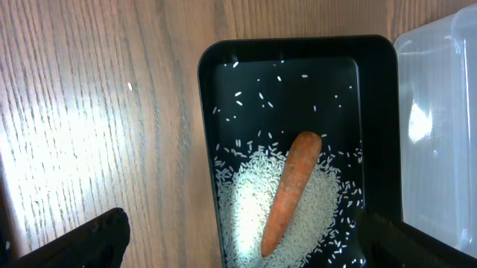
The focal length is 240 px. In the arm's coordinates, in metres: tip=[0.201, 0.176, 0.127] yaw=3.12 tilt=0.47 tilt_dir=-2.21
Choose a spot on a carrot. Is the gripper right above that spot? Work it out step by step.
Carrot: pixel (305, 149)
Spot straight below the gripper: (197, 158)
Offset right in the image ~ 0.095 m
Offset up in the image ~ 0.010 m
Image right, in the arm's axes = (cos(yaw), sin(yaw)) = (cos(3.12), sin(3.12)) = (-1.000, 0.022)
Image up, in the arm's axes = (-sin(yaw), cos(yaw)) = (-0.022, -1.000)
Move = offset right * image right + offset up * image up = 0.095 * (-1.000, 0.022) + 0.010 * (-0.022, -1.000) = (-0.095, -0.008) m
Target = tip + move = (0.201, 0.176) + (-0.095, -0.008) = (0.106, 0.168) m
Length of the move = sqrt((-0.095)**2 + (-0.008)**2) = 0.095 m
Lined up (within 0.02 m)? 0.095 >= 0.02, so no
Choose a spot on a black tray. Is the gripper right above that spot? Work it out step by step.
Black tray: pixel (348, 64)
Spot straight below the gripper: (197, 158)
Offset right in the image ~ 0.159 m
Offset up in the image ~ 0.095 m
Image right, in the arm's axes = (cos(yaw), sin(yaw)) = (cos(3.12), sin(3.12)) = (-1.000, 0.022)
Image up, in the arm's axes = (-sin(yaw), cos(yaw)) = (-0.022, -1.000)
Move = offset right * image right + offset up * image up = 0.159 * (-1.000, 0.022) + 0.095 * (-0.022, -1.000) = (-0.161, -0.092) m
Target = tip + move = (0.201, 0.176) + (-0.161, -0.092) = (0.040, 0.084) m
Length of the move = sqrt((-0.161)**2 + (-0.092)**2) = 0.185 m
Lined up (within 0.02 m)? 0.185 >= 0.02, so no
